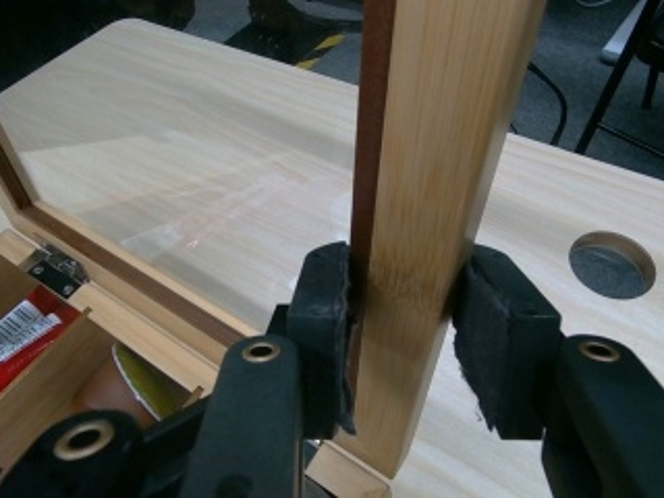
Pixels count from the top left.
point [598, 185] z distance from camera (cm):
30.3
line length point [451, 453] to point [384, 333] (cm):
15.5
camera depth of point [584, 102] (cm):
124.2
